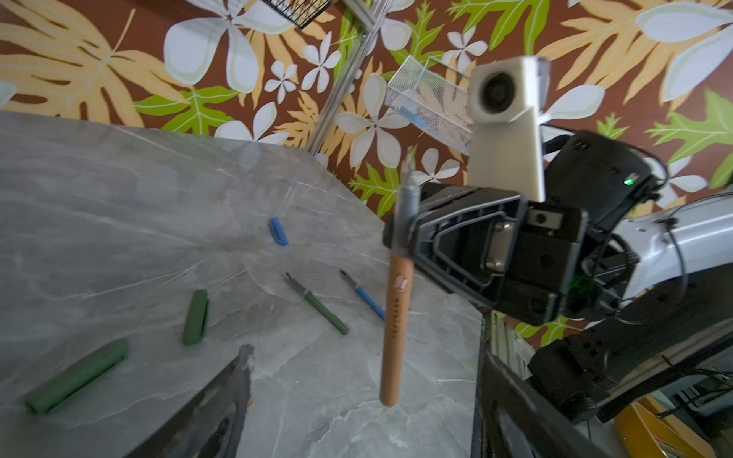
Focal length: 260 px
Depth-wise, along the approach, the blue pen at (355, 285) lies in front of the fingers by 30.4cm.
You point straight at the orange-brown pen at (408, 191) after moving 2.1cm to the right and 5.0cm up.
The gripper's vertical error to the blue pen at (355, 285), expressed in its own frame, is 20.4cm down.
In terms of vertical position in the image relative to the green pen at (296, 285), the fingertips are further down.
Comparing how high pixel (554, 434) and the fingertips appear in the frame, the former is lower.
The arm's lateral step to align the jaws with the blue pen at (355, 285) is 1.3cm to the left.
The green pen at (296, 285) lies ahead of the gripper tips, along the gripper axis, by 24.1cm.
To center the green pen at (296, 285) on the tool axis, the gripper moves 9.7cm to the left and 15.3cm down.
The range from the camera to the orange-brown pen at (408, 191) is 11.4cm.
